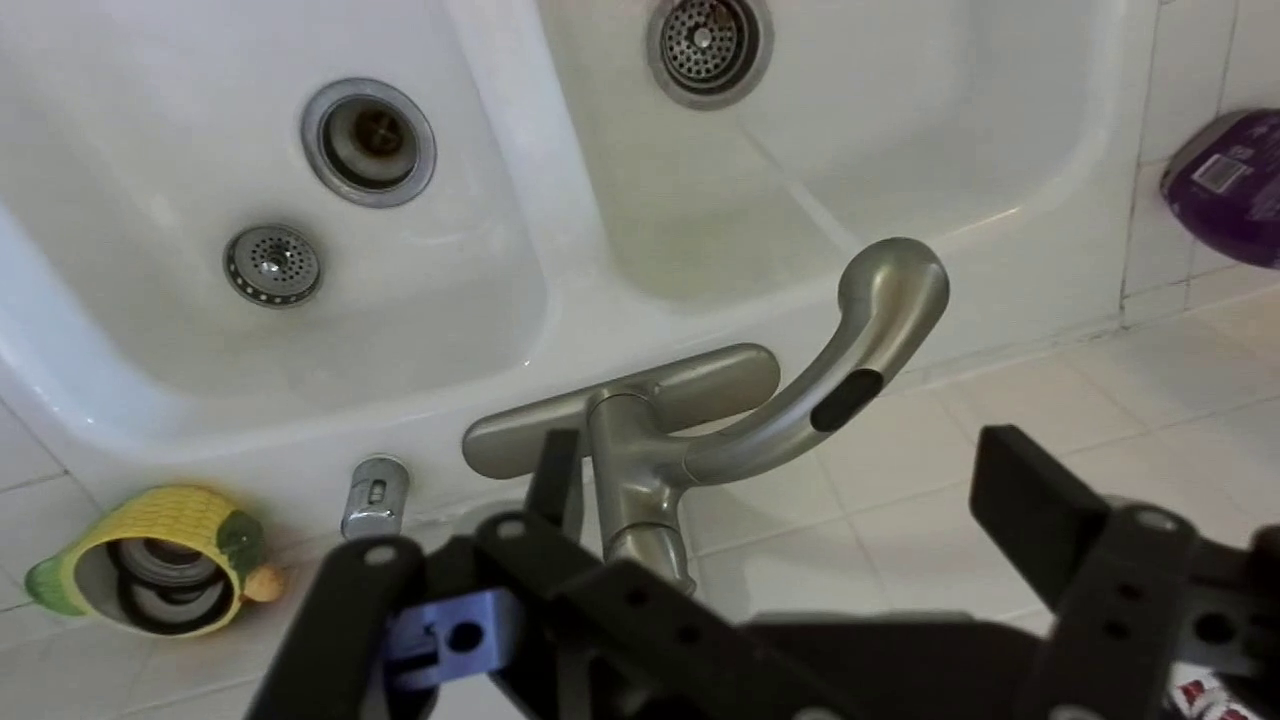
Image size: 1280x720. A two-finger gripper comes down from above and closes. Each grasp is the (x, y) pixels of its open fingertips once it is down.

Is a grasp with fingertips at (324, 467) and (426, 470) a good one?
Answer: No

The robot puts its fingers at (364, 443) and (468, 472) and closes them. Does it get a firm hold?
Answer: No

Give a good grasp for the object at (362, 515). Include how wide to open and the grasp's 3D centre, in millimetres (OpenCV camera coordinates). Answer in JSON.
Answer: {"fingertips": [[326, 491], [427, 493]], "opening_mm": 73, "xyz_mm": [-202, 97, 557]}

